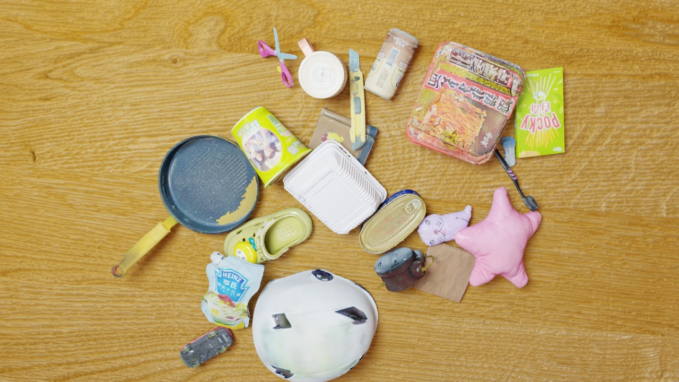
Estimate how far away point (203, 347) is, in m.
1.016
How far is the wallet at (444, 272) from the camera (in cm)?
98.1
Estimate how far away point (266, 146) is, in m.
0.847
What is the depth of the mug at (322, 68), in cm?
85.9
